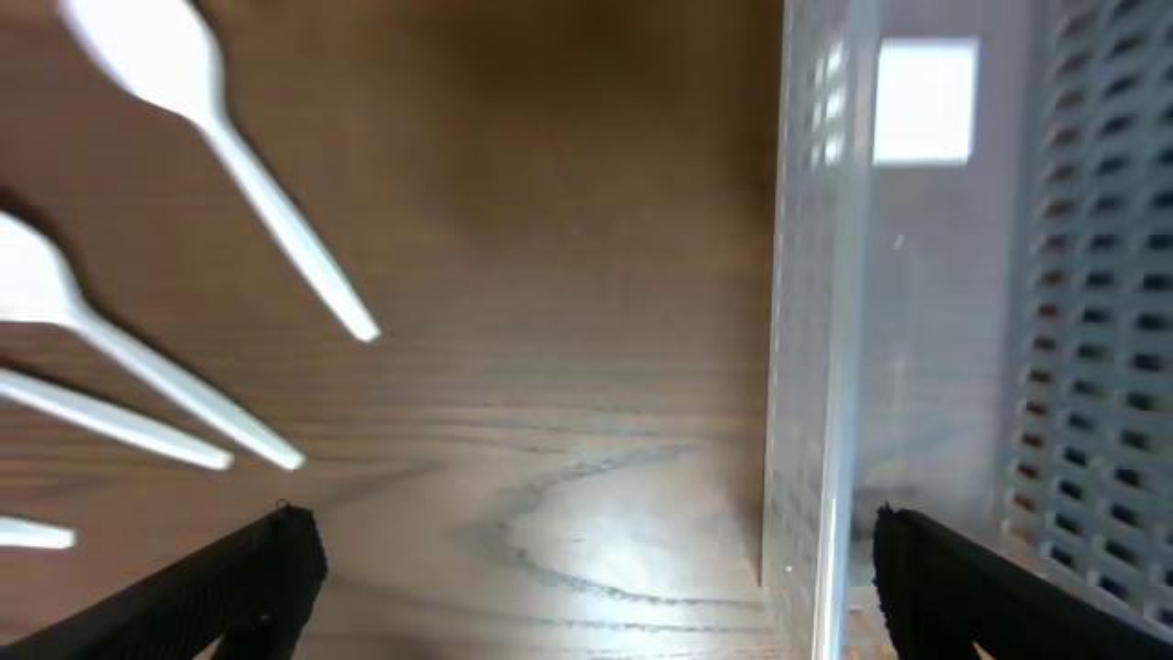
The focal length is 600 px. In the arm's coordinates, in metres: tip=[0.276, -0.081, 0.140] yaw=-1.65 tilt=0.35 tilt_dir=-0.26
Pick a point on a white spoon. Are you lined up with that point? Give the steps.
White spoon: pixel (149, 39)
Going straight down, the gripper lands at: (565, 369)
Gap right in the picture ≈ -0.152 m
Gap up in the picture ≈ 0.124 m
Picture right, in the arm's axes = (cos(yaw), sin(yaw)) = (cos(-1.65), sin(-1.65)) = (-0.079, -0.997)
Picture up, in the arm's axes = (-sin(yaw), cos(yaw)) = (0.997, -0.079)
Move = gap right * picture right + gap up * picture up = -0.152 * (-0.079, -0.997) + 0.124 * (0.997, -0.079) = (0.136, 0.142) m
Target = tip + move = (0.276, -0.081) + (0.136, 0.142) = (0.412, 0.061) m
Distance to move = sqrt(0.136^2 + 0.142^2) = 0.197 m
Lined up (within 0.02 m)? 0.197 >= 0.02, so no
